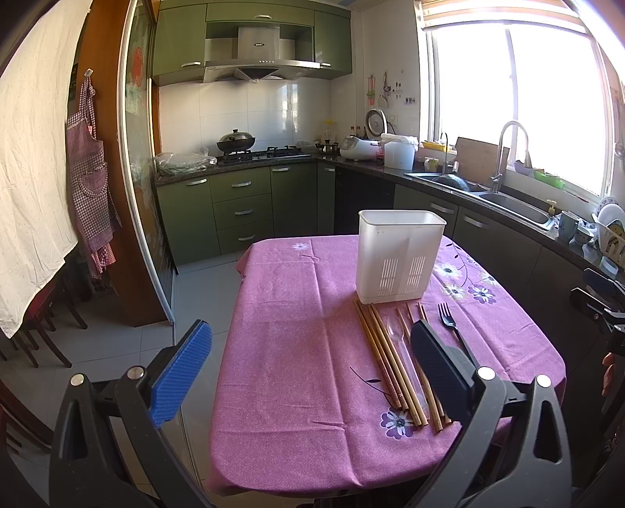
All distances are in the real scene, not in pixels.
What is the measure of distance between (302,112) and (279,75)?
0.491 m

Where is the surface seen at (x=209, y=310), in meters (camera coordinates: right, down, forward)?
(-0.651, 0.352, 1.432)

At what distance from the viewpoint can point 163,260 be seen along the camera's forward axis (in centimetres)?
145.0

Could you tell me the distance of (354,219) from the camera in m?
1.616

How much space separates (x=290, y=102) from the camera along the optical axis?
80.16 inches

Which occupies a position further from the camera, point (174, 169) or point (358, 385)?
point (174, 169)

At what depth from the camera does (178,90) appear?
4.983 feet

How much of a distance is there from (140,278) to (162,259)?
14.40 inches

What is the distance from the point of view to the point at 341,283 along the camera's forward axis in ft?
1.573

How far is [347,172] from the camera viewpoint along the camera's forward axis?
1.529 m

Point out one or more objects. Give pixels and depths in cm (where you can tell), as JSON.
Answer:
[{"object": "black plastic fork", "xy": [449, 321], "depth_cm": 36.4}, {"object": "wok", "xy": [236, 141], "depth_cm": 164.9}, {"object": "white slotted utensil holder", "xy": [398, 256], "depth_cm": 37.0}, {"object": "purple tablecloth", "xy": [296, 351], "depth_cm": 33.2}, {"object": "clear plastic spoon", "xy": [402, 344]}]

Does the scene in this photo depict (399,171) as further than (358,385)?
Yes

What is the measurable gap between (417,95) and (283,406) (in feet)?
6.426

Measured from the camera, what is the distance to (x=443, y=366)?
0.077 meters

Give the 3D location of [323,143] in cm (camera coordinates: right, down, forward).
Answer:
(12.3, -107.7, 212.0)

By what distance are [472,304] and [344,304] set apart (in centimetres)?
26.6

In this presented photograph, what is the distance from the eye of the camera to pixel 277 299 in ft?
1.449

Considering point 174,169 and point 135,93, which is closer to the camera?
point 135,93
